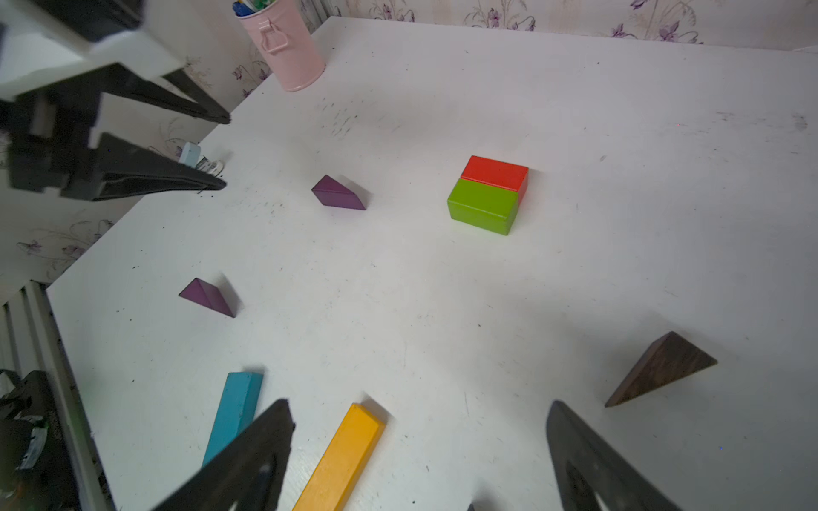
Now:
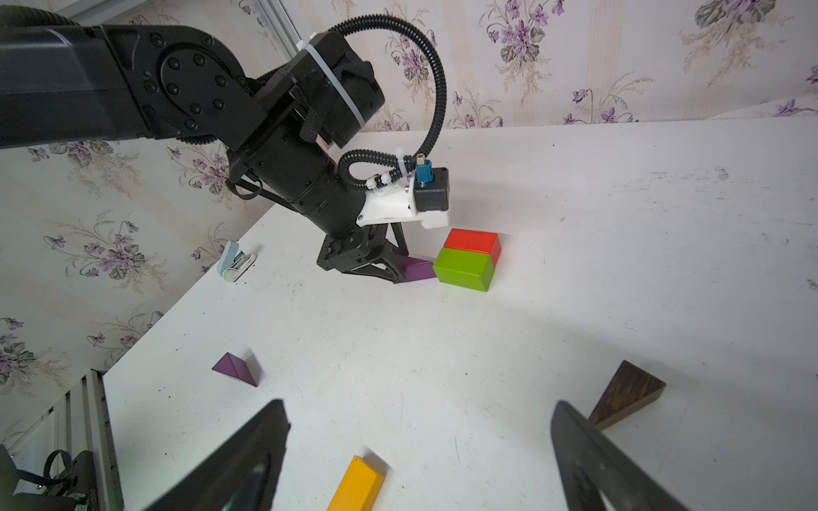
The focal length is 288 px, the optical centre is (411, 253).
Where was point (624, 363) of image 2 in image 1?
[671, 334]
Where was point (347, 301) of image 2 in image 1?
[338, 230]
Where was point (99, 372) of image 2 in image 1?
[41, 284]
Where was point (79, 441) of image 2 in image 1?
[28, 358]
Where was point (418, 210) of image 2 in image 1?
moved
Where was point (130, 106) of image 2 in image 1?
moved
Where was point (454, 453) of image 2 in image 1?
[463, 407]
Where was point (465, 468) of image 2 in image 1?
[474, 424]
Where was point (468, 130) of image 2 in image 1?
[491, 31]
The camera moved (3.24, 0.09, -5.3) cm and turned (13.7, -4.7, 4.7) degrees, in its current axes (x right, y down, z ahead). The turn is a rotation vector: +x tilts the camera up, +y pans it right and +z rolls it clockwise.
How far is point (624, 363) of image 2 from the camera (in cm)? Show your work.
Match in image 1: (671, 334)
Lens distortion: small
With the camera's turn undone = (671, 334) rotated by (-13.7, 4.7, -4.7) degrees = (758, 399)
Disparity in x = 758 - 624 = 134 px
Pixels from centre = 758 - 411 = 347 px
Depth = (focal length · move right - pixels from centre · move ahead) / disparity = (288 · 3.24 - 347 · (-5.3)) / 134 = (933.12 - (-1839.1)) / 134 = 2772.22 / 134 = 20.7 cm
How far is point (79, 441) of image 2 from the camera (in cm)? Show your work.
Match in image 1: (28, 358)
Lens distortion: small, but non-square pixels can throw off triangulation
Depth by eye ≈ 43.0 cm
